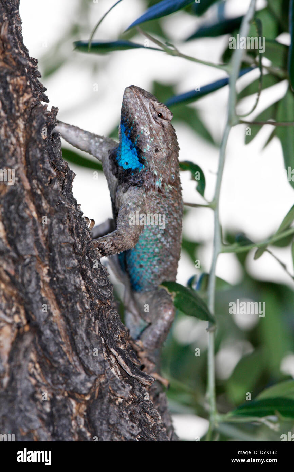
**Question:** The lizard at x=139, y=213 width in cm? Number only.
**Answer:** 2.8

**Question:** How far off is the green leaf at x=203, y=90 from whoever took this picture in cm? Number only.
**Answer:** 20.6

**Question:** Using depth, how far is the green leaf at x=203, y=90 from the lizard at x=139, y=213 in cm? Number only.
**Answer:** 4.8

